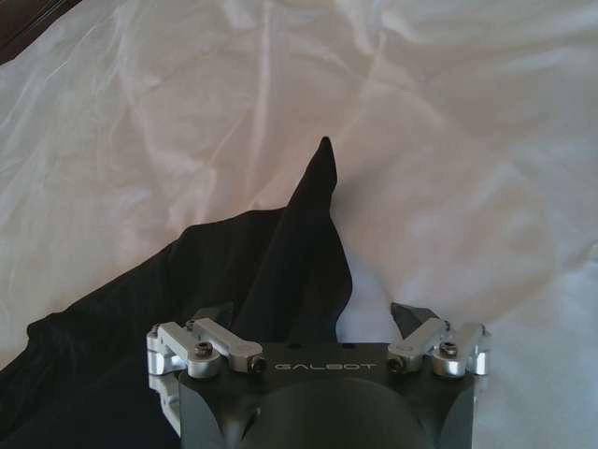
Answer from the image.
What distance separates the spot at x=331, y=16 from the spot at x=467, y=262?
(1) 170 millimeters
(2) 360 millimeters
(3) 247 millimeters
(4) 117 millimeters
2
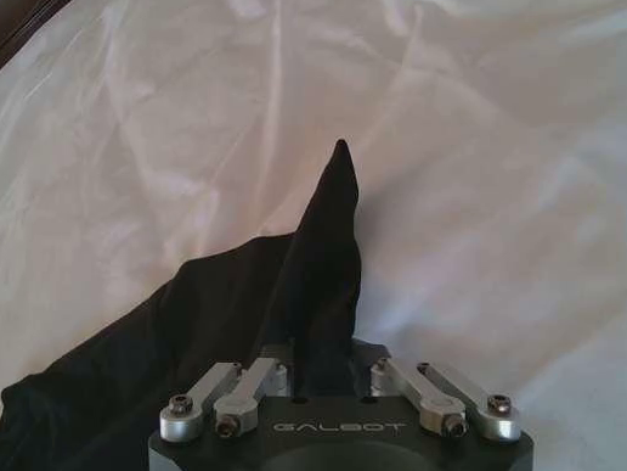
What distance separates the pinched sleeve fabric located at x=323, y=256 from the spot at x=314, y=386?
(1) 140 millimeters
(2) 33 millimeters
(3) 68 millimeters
3
